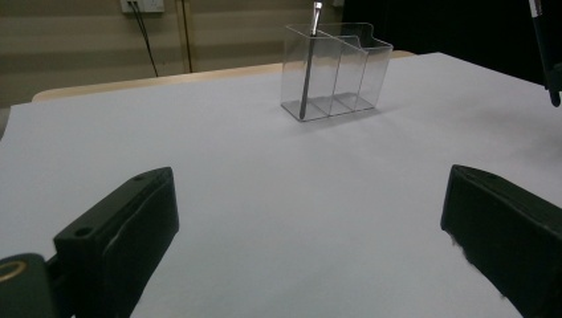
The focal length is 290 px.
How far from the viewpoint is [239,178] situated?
0.865 feet

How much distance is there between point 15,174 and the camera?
0.250 meters

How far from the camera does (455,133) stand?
362 millimetres

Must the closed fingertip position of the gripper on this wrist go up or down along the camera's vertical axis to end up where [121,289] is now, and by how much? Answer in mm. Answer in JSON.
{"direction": "down", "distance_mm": 21}

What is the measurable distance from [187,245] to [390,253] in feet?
0.476

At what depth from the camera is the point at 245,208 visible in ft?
0.767

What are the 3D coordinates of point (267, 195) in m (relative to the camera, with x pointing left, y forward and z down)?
(0.013, 0.248, 0.031)

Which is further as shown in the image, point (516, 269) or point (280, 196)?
point (280, 196)

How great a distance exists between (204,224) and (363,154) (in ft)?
0.595

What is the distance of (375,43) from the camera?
0.376 meters

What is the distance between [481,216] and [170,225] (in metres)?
0.084

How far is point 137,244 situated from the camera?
0.068 metres

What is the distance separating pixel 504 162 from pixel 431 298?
0.717 ft

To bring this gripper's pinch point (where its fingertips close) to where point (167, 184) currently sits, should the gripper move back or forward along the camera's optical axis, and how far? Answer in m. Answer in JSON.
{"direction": "back", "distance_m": 0.030}

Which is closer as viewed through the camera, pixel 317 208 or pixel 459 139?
pixel 317 208

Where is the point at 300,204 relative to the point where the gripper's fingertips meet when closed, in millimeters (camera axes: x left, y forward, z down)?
(-6, 128, 31)

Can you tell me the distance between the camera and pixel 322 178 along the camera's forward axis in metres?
0.272

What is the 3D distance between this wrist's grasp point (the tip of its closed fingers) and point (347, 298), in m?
0.107

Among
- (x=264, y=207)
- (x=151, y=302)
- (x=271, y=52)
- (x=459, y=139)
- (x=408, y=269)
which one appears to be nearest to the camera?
(x=151, y=302)

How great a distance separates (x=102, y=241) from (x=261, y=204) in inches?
7.21

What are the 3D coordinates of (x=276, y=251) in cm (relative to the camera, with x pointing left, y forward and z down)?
(0.4, 20.3, 6.5)

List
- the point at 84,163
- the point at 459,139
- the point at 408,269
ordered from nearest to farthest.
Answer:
the point at 408,269, the point at 84,163, the point at 459,139

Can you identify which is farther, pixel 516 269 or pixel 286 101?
pixel 286 101

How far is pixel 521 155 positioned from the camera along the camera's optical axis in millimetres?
329

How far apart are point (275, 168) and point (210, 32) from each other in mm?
1404

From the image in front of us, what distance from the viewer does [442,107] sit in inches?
16.57

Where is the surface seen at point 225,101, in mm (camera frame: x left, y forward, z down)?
(76, 392, -79)
